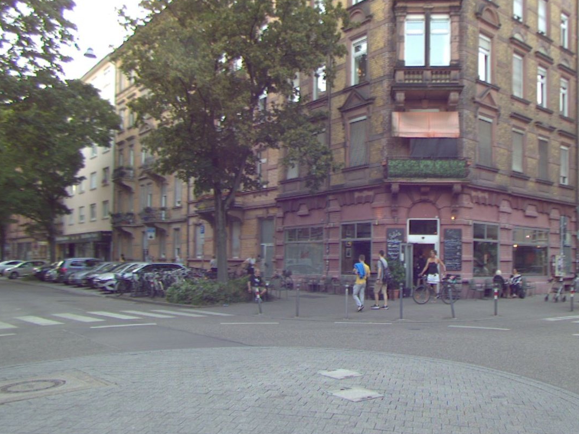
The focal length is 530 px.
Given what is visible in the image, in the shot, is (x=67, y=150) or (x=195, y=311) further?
(x=67, y=150)

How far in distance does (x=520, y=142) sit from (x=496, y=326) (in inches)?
601

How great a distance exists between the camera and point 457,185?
66.6 feet

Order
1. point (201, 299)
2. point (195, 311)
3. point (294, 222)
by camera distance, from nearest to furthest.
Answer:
point (195, 311) → point (201, 299) → point (294, 222)

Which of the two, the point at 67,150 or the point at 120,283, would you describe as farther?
the point at 67,150

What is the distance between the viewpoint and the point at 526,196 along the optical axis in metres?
24.4

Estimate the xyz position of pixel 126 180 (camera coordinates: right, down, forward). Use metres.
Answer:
(-12.92, -2.77, 44.02)

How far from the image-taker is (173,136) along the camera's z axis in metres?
22.6

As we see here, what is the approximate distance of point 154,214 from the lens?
133ft

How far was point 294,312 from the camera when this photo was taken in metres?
15.9

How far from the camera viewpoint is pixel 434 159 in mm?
20447

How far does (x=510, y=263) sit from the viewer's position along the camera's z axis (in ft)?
73.6

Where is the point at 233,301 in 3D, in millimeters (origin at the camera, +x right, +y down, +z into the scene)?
(-2067, 3017, 19820)

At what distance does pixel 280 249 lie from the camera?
89.6 feet

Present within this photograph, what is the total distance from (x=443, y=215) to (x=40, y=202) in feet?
109

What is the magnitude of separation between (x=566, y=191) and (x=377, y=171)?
12256 millimetres

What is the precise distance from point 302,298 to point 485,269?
833 centimetres

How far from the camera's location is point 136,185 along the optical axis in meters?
43.3

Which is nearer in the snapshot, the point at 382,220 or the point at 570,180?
the point at 382,220

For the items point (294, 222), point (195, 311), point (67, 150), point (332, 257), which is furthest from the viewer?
point (67, 150)

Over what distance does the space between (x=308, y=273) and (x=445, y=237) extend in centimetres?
718

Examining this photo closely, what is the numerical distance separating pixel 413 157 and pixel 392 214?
231cm

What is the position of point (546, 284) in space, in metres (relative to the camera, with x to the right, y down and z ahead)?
(10.64, 2.64, 21.02)
